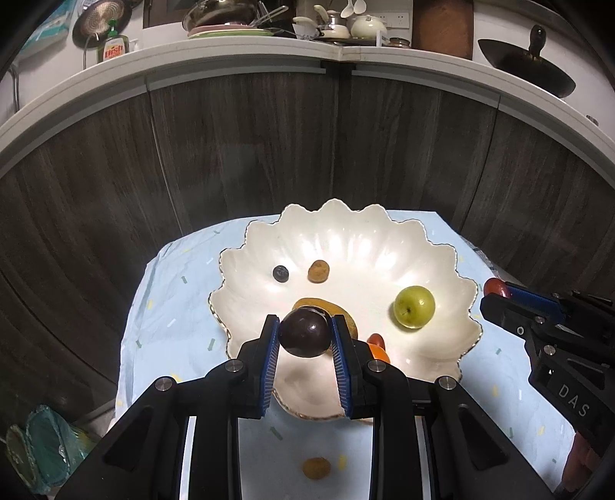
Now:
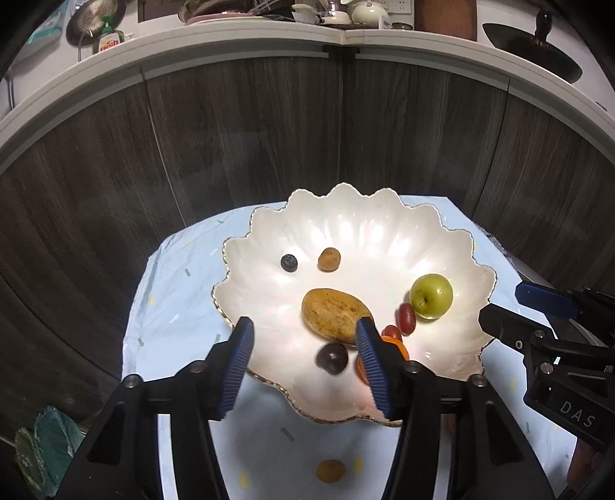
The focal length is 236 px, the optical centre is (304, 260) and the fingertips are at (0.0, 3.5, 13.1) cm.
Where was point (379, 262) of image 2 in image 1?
[366, 274]
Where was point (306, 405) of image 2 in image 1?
[293, 402]
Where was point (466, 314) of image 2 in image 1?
[447, 323]
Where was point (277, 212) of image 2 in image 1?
[270, 225]
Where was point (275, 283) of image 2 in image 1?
[267, 292]
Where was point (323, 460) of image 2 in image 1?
[309, 458]
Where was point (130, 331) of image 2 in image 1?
[129, 333]
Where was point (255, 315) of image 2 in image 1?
[249, 321]
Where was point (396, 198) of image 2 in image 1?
[384, 213]
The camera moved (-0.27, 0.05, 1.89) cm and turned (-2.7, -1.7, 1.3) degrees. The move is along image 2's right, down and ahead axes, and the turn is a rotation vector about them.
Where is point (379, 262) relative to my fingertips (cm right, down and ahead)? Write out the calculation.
Match in image 1: (366, 274)
Lens distortion: small
With the camera's turn undone = (366, 274) rotated by (2.7, 1.7, -1.3) degrees = (374, 261)
Parallax in x = 374 − 379 = -5 px, too small to triangulate
Depth by eye ≈ 29.1 cm
Right of the camera ≈ 9.6 cm
Down from the camera ≈ 0.2 cm
From the fingertips = (right, down, depth) − fingertips = (9.6, 0.2, 29.1) − (0.0, 3.5, 13.1) = (9.6, -3.3, 16.0) cm
Between the fingers? no
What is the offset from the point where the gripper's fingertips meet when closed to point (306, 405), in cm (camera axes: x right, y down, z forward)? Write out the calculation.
Match in image 1: (293, 402)
Lens distortion: significant, but it mostly cancels in the depth
With the camera's turn undone = (293, 402) rotated by (2.7, 1.7, -1.3) degrees = (303, 387)
Parallax in y = 387 − 405 = -18 px
Pixels from centre = 387 − 260 = 127 px
Depth = (focal length × move down − pixels from centre × move ahead) / parallax = (236 × 0.05 − 127 × 1.89) / (-18) = (11.8 − 240.03) / (-18) = -228.23 / (-18) = 12.7 cm
Right of the camera ≈ 0.1 cm
Down from the camera ≈ 9.0 cm
From the fingertips = (right, down, depth) − fingertips = (0.1, 9.0, 12.7) − (0.0, 3.5, 13.1) = (0.1, 5.5, -0.4) cm
Between the fingers? no
